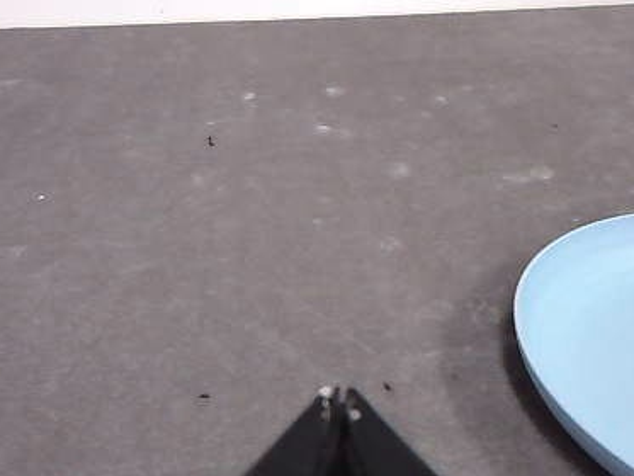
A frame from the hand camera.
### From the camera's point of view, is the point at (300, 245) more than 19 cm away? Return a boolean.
true

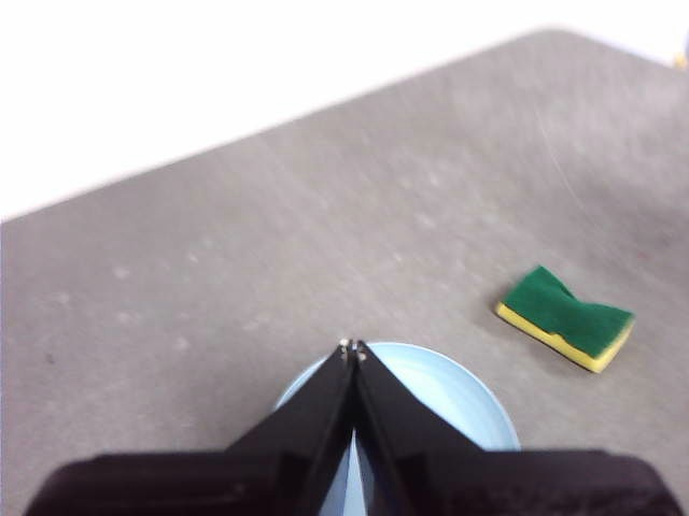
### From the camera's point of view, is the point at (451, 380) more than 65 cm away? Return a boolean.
false

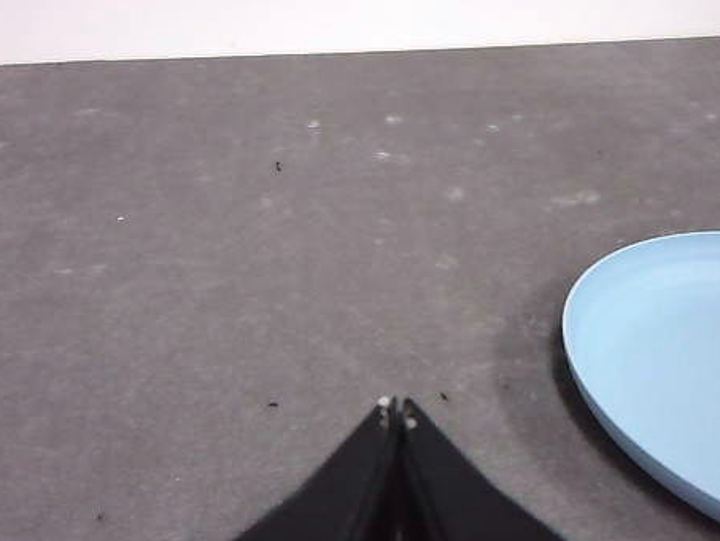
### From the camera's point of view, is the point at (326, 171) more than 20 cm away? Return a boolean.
true

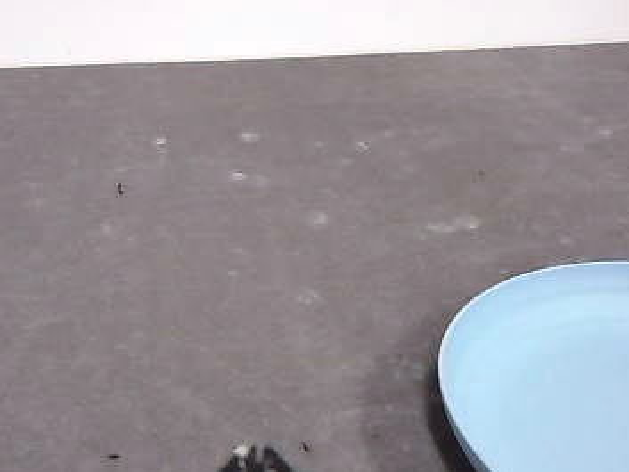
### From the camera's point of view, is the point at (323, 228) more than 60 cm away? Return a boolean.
false

